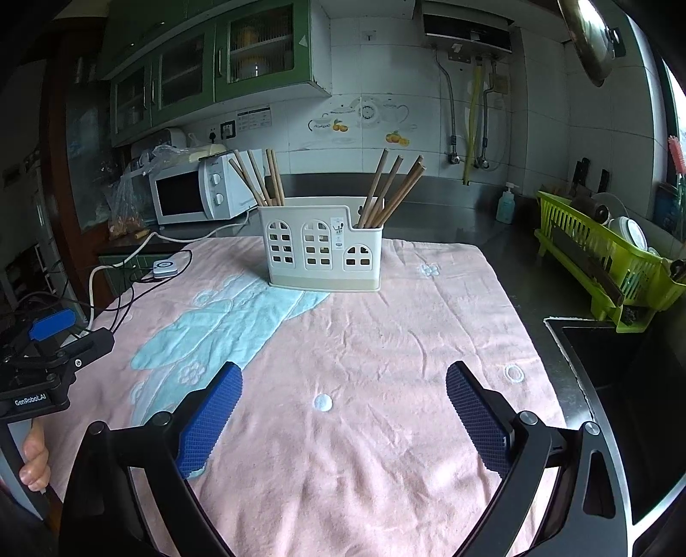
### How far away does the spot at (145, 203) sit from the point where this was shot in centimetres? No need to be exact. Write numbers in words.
one hundred centimetres

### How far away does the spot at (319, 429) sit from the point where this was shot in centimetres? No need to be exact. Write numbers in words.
twenty-three centimetres

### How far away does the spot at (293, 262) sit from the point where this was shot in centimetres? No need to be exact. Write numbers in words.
forty-two centimetres

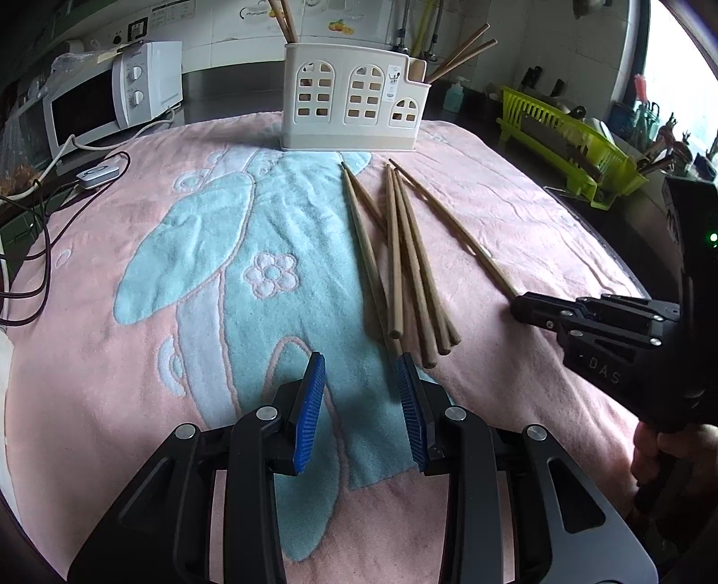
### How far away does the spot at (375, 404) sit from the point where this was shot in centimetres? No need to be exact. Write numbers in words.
thirteen centimetres

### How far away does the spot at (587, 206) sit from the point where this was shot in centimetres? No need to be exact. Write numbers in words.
forty-eight centimetres

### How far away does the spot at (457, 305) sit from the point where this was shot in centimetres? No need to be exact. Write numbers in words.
eighteen centimetres

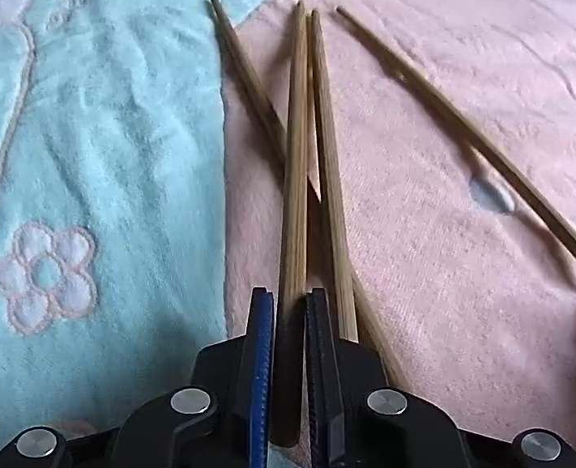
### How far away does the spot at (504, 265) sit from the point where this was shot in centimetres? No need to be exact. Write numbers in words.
seventeen centimetres

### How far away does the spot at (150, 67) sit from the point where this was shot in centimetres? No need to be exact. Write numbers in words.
twenty-one centimetres

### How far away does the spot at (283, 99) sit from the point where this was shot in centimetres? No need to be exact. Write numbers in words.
twenty-one centimetres

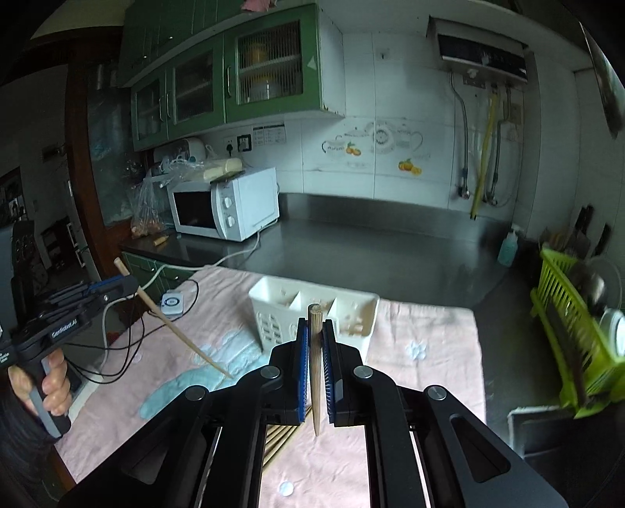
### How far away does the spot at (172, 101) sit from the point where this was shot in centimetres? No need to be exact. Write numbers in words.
seventy-four centimetres

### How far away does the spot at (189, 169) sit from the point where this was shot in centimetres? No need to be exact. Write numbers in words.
eighty-nine centimetres

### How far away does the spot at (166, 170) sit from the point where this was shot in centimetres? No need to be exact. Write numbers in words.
one hundred eight centimetres

